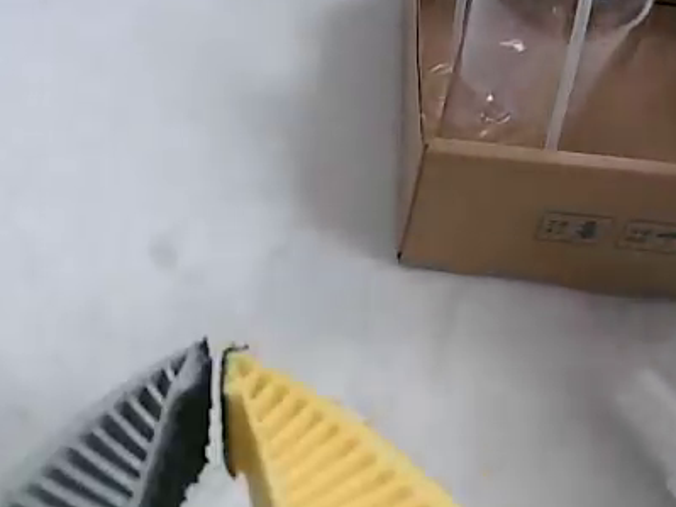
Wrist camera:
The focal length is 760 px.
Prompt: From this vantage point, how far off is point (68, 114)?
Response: 26.1 centimetres

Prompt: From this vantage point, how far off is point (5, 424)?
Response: 19.6 centimetres

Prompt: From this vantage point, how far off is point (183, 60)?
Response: 28.2 centimetres

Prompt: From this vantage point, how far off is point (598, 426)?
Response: 21.4 centimetres

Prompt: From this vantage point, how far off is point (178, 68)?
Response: 28.0 centimetres

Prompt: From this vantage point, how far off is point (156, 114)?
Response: 26.5 centimetres

